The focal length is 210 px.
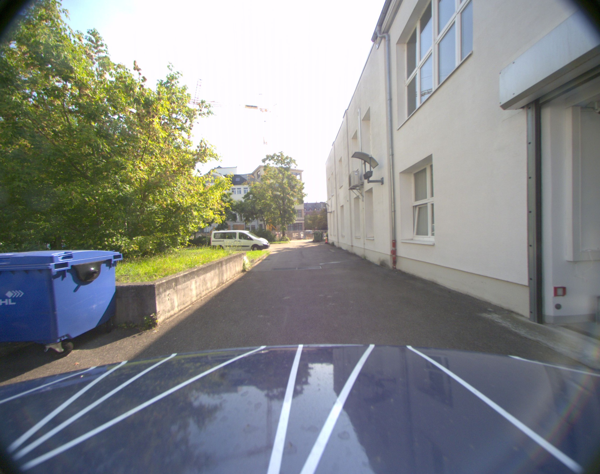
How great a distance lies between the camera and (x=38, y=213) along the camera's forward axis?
5.73 metres

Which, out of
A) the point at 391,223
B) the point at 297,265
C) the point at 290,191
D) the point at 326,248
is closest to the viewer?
the point at 391,223

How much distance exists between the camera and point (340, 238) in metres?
16.9

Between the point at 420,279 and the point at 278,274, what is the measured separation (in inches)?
202

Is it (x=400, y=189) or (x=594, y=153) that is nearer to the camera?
(x=594, y=153)

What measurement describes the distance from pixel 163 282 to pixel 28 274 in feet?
6.28

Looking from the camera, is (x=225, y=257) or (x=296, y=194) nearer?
(x=225, y=257)

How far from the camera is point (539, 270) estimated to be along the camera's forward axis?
3013mm

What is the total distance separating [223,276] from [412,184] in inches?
266

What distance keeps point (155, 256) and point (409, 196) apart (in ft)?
34.4

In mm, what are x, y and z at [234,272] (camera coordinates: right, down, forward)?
(-2442, 1192, 7688)

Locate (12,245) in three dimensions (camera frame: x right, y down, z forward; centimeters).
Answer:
(-757, 16, 552)

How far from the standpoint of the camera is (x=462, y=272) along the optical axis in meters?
4.41

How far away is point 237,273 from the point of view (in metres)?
8.01

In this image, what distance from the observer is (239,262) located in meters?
8.35

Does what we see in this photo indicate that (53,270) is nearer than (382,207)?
Yes

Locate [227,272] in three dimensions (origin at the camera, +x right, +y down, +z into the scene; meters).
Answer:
(-2.41, 1.08, 6.91)

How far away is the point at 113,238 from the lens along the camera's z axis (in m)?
6.34

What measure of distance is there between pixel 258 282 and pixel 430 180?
619 centimetres

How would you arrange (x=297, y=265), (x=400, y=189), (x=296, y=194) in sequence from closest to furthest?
(x=400, y=189) → (x=297, y=265) → (x=296, y=194)

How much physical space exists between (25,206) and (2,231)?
69 cm

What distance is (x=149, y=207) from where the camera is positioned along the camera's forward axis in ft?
23.8

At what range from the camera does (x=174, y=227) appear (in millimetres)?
7983
